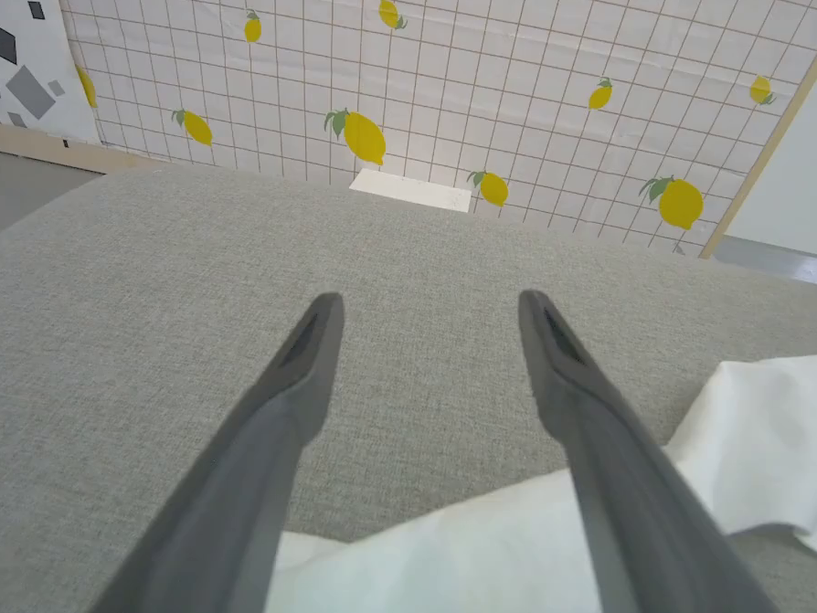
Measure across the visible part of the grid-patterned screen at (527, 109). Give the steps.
Actual size ≈ 127.7 cm
Edges: (96, 109), (788, 109)
Size in the image = 788 − 96 = 692 px
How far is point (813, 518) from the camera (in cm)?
16.6
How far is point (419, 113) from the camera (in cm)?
80.9
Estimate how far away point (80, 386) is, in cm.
18.9
